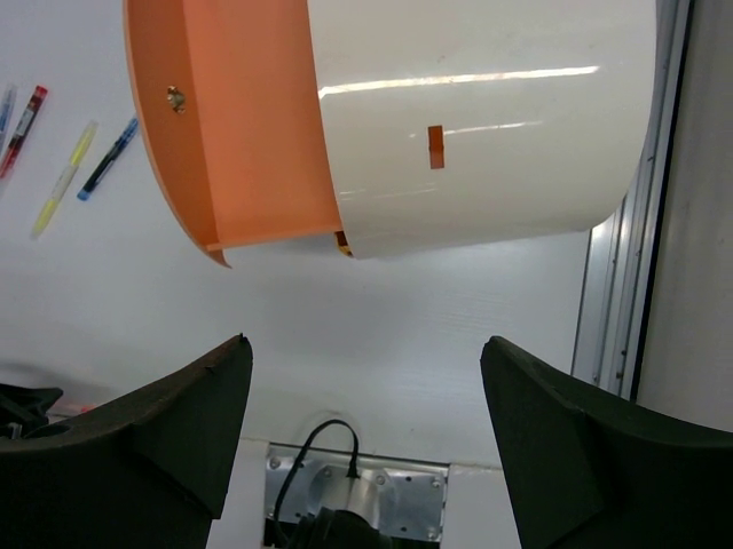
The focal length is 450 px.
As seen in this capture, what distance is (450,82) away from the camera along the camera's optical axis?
21.8 centimetres

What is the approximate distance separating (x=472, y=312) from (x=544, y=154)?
265 mm

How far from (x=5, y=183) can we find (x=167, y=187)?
40.1 centimetres

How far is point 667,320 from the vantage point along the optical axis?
0.470 metres

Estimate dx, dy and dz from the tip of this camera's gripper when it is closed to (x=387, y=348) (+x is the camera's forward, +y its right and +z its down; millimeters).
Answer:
(341, 17, 52)

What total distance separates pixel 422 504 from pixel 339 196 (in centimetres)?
36.8

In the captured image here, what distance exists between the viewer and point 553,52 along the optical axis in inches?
8.39

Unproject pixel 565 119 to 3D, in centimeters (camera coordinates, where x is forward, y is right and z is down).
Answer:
(22.4, 9.5, -8.1)

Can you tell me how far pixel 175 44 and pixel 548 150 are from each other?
0.773 ft

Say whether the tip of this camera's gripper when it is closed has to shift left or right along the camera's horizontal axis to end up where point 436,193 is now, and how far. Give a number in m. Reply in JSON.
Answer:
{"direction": "right", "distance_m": 0.037}

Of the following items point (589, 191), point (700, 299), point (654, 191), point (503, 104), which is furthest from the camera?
point (654, 191)

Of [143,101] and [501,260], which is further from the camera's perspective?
[501,260]

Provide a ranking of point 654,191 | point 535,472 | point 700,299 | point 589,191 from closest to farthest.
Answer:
1. point 535,472
2. point 589,191
3. point 700,299
4. point 654,191

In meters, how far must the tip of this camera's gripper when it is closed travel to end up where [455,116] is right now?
0.134

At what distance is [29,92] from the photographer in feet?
1.622

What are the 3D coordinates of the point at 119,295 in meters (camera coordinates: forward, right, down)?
(0.511, -0.291, 0.018)

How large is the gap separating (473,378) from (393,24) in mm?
368

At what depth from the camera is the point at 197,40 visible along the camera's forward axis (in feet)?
0.974

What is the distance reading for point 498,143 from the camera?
230 millimetres

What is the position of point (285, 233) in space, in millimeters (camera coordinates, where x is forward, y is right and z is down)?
(278, -55, -28)

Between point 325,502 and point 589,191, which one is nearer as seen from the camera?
point 589,191

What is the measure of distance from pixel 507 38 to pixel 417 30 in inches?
1.70

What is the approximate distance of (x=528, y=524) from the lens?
108 mm

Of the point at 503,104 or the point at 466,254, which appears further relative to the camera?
the point at 466,254

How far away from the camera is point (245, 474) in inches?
20.21

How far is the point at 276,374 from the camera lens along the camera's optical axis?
0.504 m

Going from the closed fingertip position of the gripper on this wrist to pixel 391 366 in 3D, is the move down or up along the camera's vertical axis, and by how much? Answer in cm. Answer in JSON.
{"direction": "down", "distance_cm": 7.3}
